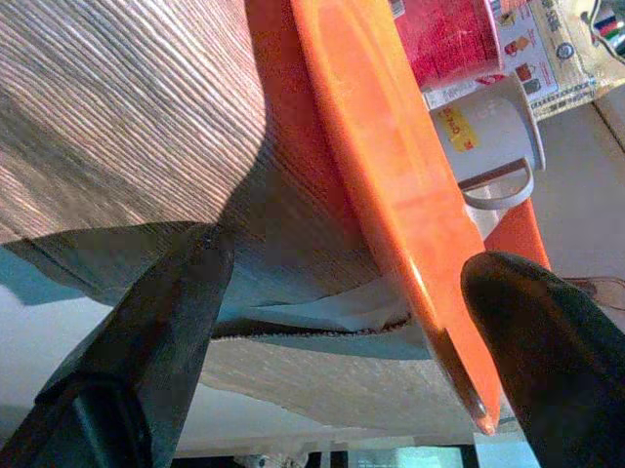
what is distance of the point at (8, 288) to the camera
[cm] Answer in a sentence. The z-distance from the camera to the point at (8, 288) is 15.0 cm.
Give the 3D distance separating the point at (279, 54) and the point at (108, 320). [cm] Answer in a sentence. As the crow flies, the point at (279, 54) to the point at (108, 320) is 6.0 cm.
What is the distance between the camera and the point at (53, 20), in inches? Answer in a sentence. From the viewpoint of this photo, the point at (53, 20) is 2.5 in away.
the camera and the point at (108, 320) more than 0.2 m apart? Nope.
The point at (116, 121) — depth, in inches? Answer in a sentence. Measured from the camera, the point at (116, 121) is 3.2 in away.
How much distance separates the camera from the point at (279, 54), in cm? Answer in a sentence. The camera is separated from the point at (279, 54) by 8.1 cm.
